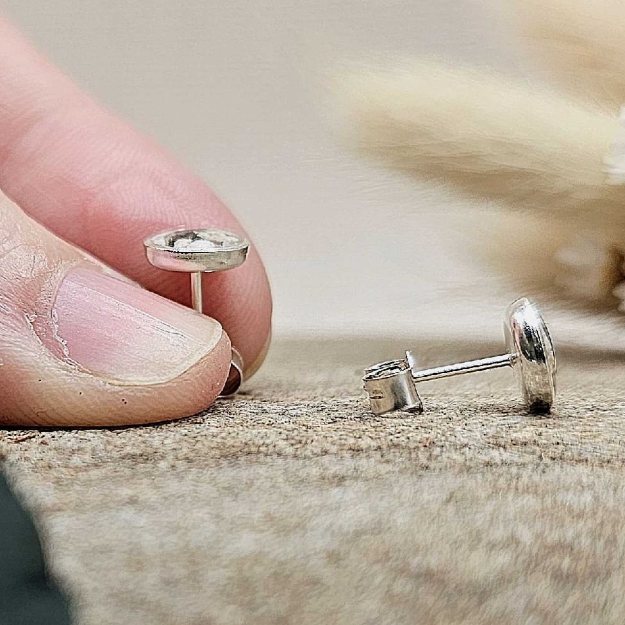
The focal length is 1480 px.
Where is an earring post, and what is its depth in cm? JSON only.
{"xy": [463, 368], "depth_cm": 11.2}
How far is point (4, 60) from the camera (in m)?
0.130
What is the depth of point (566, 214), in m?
0.137
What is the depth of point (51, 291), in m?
0.106
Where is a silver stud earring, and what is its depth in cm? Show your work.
Position in the image: (518, 357)
Opposite edges: (366, 390), (552, 349)
Span in the image = √((552 − 366)² + (390 − 349)²) = 190 px
Physical span ≈ 1.4 cm
Depth = focal length × physical span / span in the image = 1480 × 1.4 / 190 = 10.9 cm
